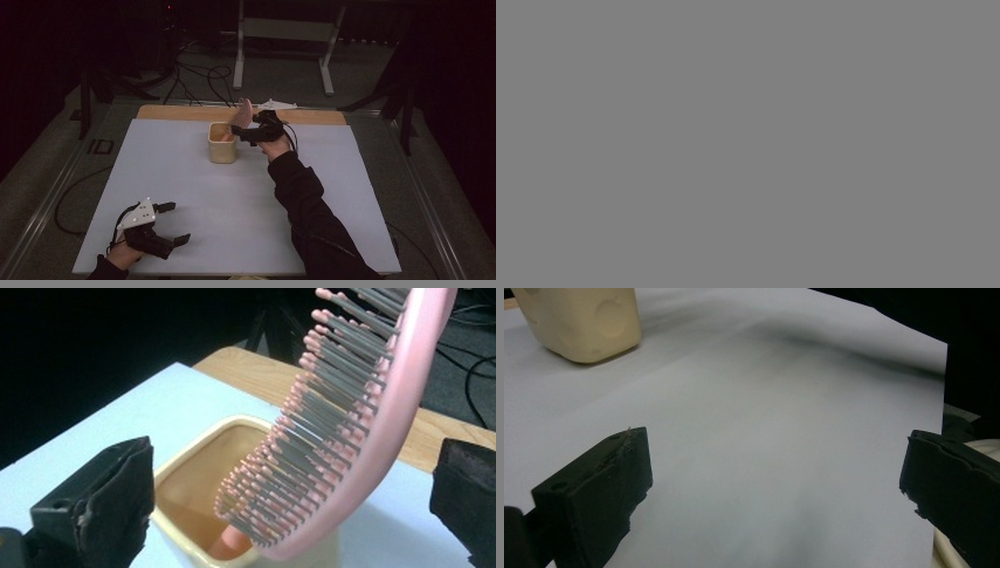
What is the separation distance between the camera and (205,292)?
1.227 metres

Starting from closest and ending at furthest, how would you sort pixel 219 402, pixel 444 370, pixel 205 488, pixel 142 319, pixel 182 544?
1. pixel 182 544
2. pixel 205 488
3. pixel 219 402
4. pixel 142 319
5. pixel 444 370

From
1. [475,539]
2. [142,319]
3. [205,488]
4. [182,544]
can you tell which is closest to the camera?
[475,539]

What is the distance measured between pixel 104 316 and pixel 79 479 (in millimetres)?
1075

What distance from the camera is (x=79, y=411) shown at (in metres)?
1.066

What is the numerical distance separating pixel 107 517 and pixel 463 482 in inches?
3.18

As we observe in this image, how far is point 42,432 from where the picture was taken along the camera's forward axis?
3.319 ft

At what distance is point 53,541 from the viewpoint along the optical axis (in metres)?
0.061

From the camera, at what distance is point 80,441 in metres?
0.408

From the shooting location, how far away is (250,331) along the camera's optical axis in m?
1.397

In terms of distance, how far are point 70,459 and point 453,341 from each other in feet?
5.173

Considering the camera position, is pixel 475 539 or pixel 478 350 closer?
pixel 475 539

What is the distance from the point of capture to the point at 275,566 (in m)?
0.145

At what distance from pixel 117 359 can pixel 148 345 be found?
117mm

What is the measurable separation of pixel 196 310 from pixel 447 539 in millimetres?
1166

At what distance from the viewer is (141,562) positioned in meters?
0.266

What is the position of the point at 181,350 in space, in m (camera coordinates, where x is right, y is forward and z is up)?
(-0.244, 1.242, 0.285)

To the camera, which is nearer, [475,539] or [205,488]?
[475,539]

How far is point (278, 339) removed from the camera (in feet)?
4.673

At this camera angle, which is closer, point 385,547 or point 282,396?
point 385,547

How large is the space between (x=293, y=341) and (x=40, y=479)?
4.112 ft

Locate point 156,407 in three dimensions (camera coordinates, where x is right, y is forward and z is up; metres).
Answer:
(-0.115, 0.427, 0.026)

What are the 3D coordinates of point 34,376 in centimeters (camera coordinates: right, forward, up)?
(-58.9, 94.3, 14.2)
